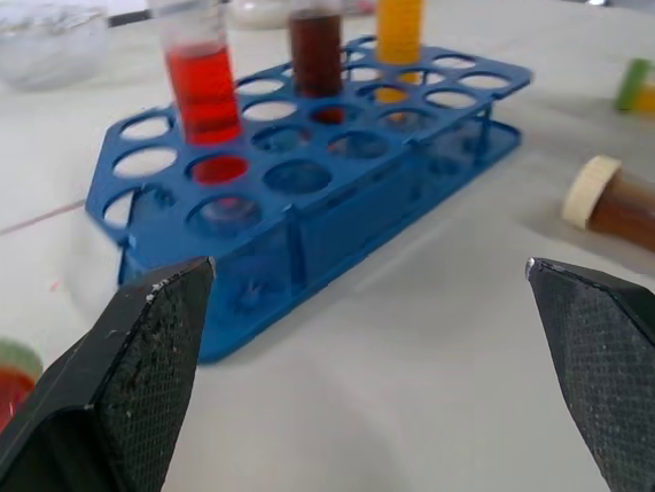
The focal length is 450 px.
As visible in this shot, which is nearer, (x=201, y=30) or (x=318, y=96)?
(x=201, y=30)

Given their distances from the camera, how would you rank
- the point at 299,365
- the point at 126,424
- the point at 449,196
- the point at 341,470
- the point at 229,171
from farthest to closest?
the point at 449,196 → the point at 229,171 → the point at 299,365 → the point at 341,470 → the point at 126,424

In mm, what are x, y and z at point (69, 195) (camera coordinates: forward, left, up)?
(257, 147, 29)

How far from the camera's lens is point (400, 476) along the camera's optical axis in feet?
0.44

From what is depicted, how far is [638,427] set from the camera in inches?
2.59

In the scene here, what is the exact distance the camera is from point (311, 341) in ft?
0.57

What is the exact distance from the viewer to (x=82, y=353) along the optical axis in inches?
2.40

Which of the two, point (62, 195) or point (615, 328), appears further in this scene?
point (62, 195)

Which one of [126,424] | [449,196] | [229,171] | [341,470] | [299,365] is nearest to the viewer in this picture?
[126,424]

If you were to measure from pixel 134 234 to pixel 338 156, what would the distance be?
3.47 inches

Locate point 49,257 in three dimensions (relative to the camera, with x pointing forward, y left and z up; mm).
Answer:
(215, 133, -6)

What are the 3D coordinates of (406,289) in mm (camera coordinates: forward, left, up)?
(194, -34, -19)

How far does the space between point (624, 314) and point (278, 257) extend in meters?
0.13

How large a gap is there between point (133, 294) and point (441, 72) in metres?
0.25

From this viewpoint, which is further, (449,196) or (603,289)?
(449,196)

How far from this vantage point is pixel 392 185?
212 mm

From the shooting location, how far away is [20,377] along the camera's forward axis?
0.14 metres

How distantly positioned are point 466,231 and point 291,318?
9.8 cm

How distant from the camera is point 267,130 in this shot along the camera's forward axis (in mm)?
221

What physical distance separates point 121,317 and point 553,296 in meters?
0.08

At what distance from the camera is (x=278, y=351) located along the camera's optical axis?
0.562 ft

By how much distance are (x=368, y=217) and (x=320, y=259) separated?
3.2 cm

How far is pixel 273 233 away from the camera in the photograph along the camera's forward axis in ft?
0.54
